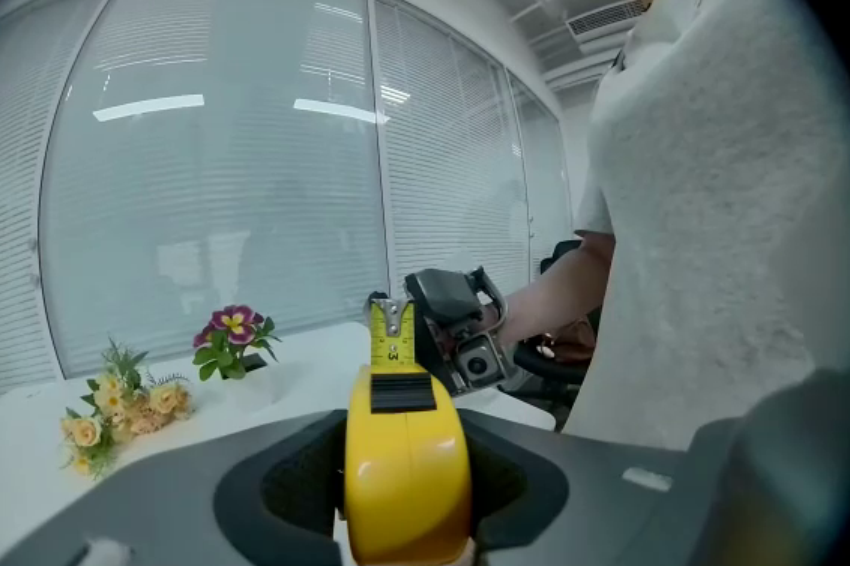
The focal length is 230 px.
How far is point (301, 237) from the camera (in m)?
0.61
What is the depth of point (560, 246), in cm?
121.5
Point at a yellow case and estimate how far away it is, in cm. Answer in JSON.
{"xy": [406, 461], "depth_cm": 6.9}
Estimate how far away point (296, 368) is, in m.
0.41
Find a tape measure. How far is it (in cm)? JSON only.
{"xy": [392, 317], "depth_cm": 12.9}
